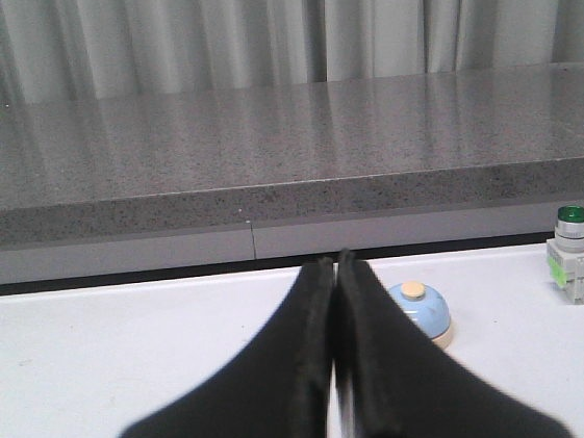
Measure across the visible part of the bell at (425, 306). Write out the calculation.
True size ≈ 5.1 cm
Endpoints: (402, 283), (449, 330)
Apparent size = sqrt((449 - 402)^2 + (330 - 283)^2) = 66 px
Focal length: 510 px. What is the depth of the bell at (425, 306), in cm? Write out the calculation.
Depth = focal length * true size / apparent size = 510 * 5.1 / 66 = 39.4 cm
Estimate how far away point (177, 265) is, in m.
0.549
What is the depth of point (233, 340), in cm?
43.6
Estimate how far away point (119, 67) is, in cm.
111.3
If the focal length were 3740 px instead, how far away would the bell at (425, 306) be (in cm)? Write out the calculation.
Depth = focal length * true size / apparent size = 3740 * 5.1 / 66 = 289.0 cm
